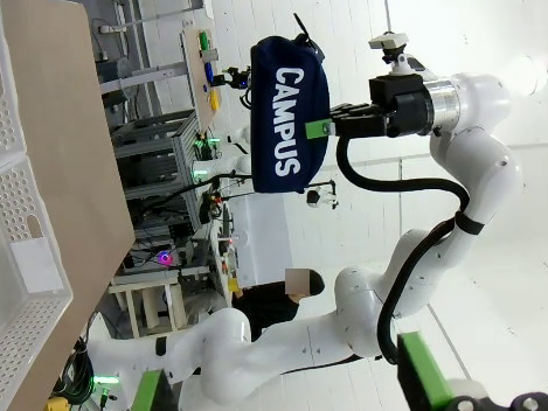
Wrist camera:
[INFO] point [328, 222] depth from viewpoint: 447.4 cm
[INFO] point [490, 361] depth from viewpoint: 301.3 cm
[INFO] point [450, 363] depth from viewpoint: 311.3 cm
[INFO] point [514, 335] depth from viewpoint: 317.4 cm
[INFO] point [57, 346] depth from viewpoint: 58.8 cm
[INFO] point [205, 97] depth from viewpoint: 254.9 cm
